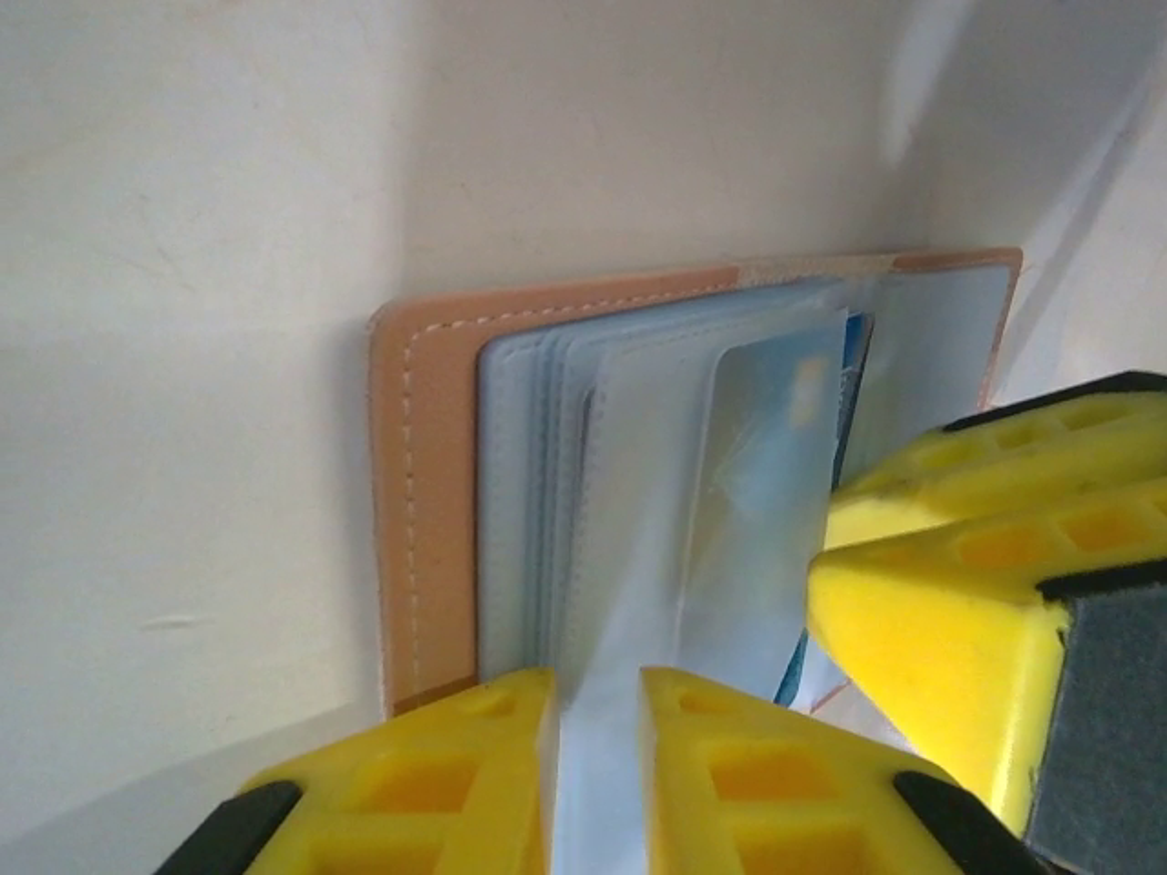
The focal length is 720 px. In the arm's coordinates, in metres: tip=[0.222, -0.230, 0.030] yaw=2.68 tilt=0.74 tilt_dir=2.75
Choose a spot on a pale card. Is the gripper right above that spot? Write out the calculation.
Pale card: pixel (777, 493)
Going straight down, the gripper lands at: (579, 690)
Offset right in the picture ≈ 0.039 m
Offset up in the picture ≈ 0.016 m
Picture right, in the arm's axes = (cos(yaw), sin(yaw)) = (cos(2.68), sin(2.68)) = (-0.895, 0.445)
Picture up, in the arm's axes = (-sin(yaw), cos(yaw)) = (-0.445, -0.895)
Move = offset right × picture right + offset up × picture up = 0.039 × (-0.895, 0.445) + 0.016 × (-0.445, -0.895) = (-0.042, 0.003) m
New position = tip + move = (0.222, -0.230) + (-0.042, 0.003) = (0.180, -0.227) m
Length of the move = √((-0.042)² + 0.003²) = 0.042 m
Lined up (within 0.02 m)? 0.042 ≥ 0.02, so no
